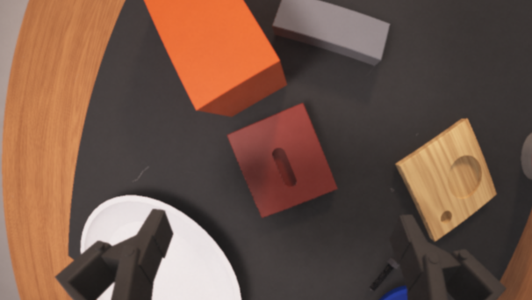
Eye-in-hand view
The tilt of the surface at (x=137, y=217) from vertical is 69 degrees.
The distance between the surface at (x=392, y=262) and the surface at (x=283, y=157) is 114 mm.
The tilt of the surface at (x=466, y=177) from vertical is 90 degrees.
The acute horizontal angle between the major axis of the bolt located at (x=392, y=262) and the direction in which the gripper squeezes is 58 degrees.
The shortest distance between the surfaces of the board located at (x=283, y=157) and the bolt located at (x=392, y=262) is 72 mm.
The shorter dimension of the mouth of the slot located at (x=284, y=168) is 9 mm.
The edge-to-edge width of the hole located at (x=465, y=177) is 33 mm.
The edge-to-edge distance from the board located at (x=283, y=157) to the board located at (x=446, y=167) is 46 mm.
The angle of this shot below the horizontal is 82 degrees.
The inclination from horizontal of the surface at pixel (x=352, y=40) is 0 degrees.
